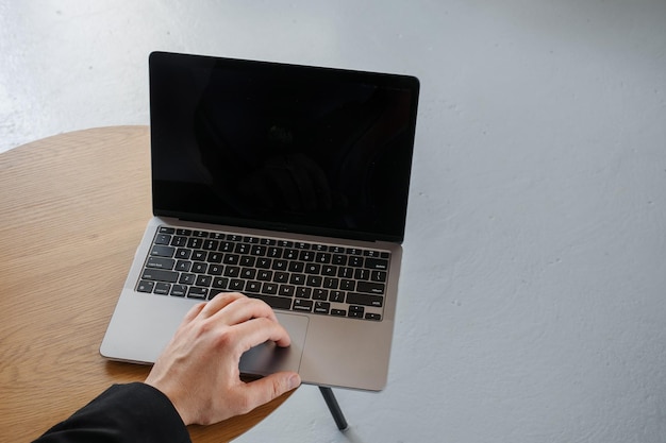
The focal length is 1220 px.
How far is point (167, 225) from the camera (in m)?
1.449
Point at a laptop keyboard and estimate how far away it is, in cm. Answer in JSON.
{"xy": [268, 271], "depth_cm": 140.8}
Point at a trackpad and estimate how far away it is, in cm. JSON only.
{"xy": [276, 353], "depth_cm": 132.5}
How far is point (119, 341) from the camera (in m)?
1.331
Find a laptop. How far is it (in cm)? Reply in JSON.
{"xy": [276, 211], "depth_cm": 144.3}
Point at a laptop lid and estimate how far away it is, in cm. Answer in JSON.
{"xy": [282, 146], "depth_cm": 142.2}
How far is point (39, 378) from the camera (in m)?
1.313
